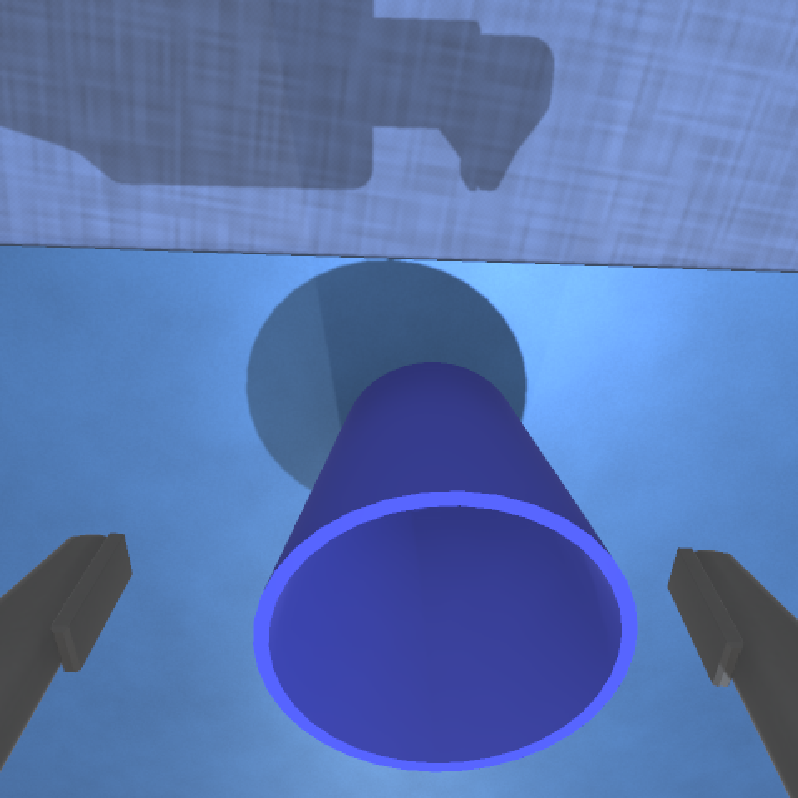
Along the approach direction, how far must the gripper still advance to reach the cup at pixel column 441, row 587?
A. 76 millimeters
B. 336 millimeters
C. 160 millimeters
A
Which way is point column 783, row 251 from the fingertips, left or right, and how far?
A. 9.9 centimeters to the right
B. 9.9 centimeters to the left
A
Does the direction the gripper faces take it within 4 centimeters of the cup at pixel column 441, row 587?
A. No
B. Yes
A
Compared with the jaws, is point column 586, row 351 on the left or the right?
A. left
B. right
B
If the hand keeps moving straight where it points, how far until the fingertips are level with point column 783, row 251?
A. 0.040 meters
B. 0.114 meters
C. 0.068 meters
B
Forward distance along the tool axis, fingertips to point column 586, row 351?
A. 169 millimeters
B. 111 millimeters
B
